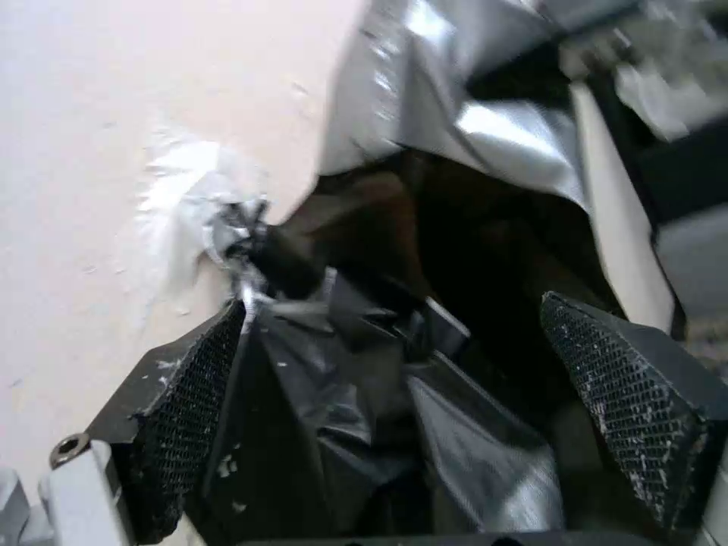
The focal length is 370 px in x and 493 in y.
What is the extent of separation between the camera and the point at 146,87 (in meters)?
0.34

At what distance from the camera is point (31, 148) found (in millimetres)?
291

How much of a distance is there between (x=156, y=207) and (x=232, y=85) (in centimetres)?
12.1

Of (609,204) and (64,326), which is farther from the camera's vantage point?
(609,204)

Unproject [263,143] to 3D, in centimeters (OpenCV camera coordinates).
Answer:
(-10.3, -10.4, 38.4)

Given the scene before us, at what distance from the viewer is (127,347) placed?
1.023 ft

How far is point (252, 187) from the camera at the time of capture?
37.0cm

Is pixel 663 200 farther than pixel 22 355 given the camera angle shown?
Yes

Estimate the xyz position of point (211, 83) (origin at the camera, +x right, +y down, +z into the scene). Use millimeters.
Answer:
(-151, -144, 364)

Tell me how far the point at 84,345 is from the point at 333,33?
0.35 metres

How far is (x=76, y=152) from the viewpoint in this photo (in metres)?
0.31

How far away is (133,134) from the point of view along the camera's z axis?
1.073 feet

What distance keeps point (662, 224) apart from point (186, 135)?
0.64 meters

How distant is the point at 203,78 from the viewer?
1.185 ft

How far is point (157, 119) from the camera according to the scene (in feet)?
1.11

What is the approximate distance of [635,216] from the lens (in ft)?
1.79

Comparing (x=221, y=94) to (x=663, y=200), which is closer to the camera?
(x=221, y=94)

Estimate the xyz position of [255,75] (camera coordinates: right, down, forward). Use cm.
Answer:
(-11.3, -16.0, 38.7)

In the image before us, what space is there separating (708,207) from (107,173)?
0.70 meters

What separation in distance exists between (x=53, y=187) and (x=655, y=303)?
0.74m

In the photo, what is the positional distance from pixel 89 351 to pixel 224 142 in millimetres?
181
